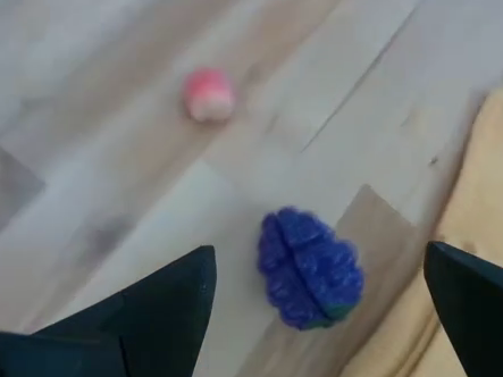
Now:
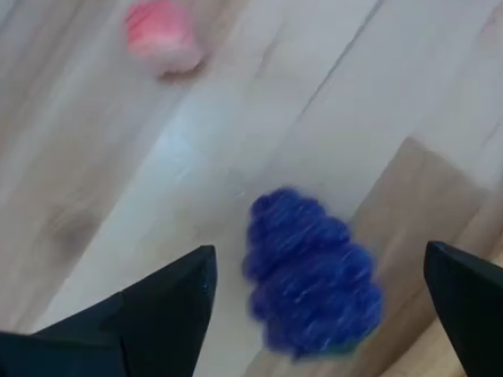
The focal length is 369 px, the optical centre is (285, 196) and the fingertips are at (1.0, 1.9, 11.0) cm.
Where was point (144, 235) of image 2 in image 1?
[169, 241]
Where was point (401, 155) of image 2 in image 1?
[360, 195]
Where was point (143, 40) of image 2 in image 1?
[201, 92]
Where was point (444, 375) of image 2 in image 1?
[399, 348]
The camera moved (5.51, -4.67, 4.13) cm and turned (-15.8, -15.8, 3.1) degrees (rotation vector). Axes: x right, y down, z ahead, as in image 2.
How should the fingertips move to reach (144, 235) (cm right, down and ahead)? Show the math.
In image 1: (169, 241)
Lens distortion: small
Without the rotation = (169, 241) rotated by (15.8, 15.8, -3.1) degrees = (274, 142)
Parallax in x = 274 - 144 = 130 px
Pixels from centre = 274 - 285 = -11 px
Depth = (focal length · move right - pixels from centre · move ahead) / parallax = (369 · 5.51 - (-11) · 4.13) / 130 = (2033.19 - (-45.43)) / 130 = 2078.62 / 130 = 16.0 cm
Right of the camera = (x - centre x) · depth / focal length = (144 - 285) · 16.0 / 369 = -6.1 cm
Down from the camera = (y - centre y) · depth / focal length = (235 - 196) · 16.0 / 369 = 1.7 cm
From the fingertips = (right, down, depth) - fingertips = (-6.1, 1.7, 16.0) - (1.0, 1.9, 11.0) = (-7.1, -0.2, 5.0) cm
Between the fingers? no
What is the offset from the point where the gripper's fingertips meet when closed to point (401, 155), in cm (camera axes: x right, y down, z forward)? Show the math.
In image 1: (360, 195)
Lens distortion: small
Without the rotation = (360, 195) rotated by (15.8, 15.8, -3.1) degrees = (479, 76)
Parallax in y = 76 - 155 = -79 px
Pixels from centre = 76 - 196 = -120 px
Depth = (focal length · move down - pixels from centre · move ahead) / parallax = (369 · (-4.67) - (-120) · 4.13) / (-79) = (-1723.23 - (-495.6)) / (-79) = -1227.63 / (-79) = 15.5 cm
Right of the camera = (x - centre x) · depth / focal length = (401 - 285) · 15.5 / 369 = 4.9 cm
Down from the camera = (y - centre y) · depth / focal length = (155 - 196) · 15.5 / 369 = -1.7 cm
From the fingertips = (right, down, depth) - fingertips = (4.9, -1.7, 15.5) - (1.0, 1.9, 11.0) = (3.9, -3.6, 4.5) cm
Between the fingers? no
